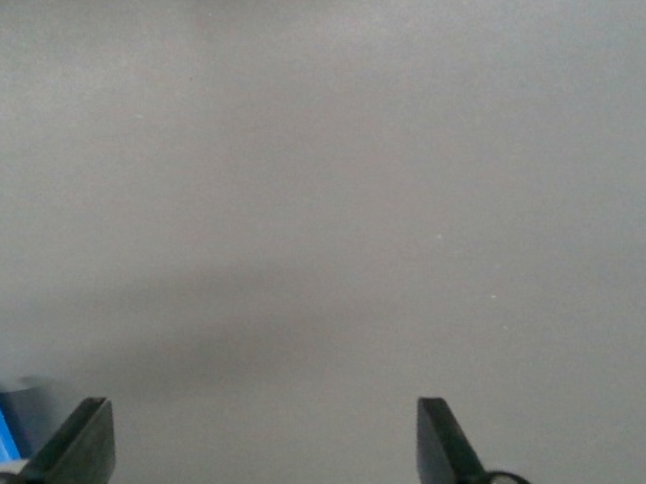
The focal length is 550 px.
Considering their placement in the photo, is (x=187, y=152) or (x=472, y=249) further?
(x=472, y=249)

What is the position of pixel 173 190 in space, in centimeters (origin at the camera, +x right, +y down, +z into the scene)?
(-15.0, -5.2, 54.0)

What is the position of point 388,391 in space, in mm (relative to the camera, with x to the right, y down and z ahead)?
(70, 162, 604)

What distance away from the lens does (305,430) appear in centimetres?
61.5

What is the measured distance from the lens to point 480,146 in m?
0.54

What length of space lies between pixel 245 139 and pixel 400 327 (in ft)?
0.83

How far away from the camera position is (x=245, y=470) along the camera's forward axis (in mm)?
627

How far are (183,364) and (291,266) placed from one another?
0.532 ft

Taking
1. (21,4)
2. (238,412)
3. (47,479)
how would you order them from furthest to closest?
1. (238,412)
2. (21,4)
3. (47,479)

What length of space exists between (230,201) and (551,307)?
0.35 m

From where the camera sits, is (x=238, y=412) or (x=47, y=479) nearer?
(x=47, y=479)

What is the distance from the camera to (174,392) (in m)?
0.60

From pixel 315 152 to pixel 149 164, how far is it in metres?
0.17

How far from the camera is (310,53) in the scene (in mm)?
509

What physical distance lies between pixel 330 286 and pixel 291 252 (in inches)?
2.16

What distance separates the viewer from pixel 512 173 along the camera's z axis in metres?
0.55

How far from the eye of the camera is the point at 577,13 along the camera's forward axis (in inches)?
19.96

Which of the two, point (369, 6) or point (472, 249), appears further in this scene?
point (472, 249)

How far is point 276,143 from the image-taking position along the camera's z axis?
530 mm

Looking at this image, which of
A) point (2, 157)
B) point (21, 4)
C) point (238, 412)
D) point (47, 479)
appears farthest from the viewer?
point (238, 412)

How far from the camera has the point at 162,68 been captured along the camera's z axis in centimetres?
50.9

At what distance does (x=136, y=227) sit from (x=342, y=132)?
0.23 metres

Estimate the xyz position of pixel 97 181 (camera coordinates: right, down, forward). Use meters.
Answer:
(-0.227, -0.061, 0.535)
